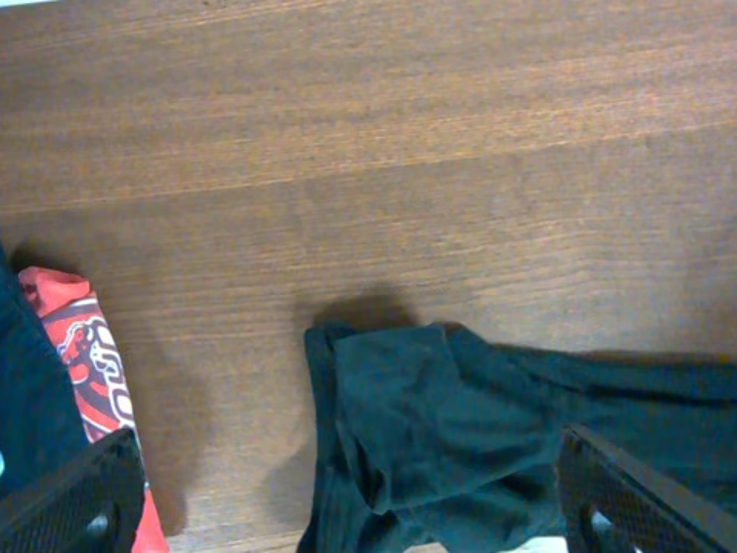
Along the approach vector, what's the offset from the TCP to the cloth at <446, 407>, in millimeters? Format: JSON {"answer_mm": 175}
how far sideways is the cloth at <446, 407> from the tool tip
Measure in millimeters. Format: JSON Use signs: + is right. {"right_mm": 59}
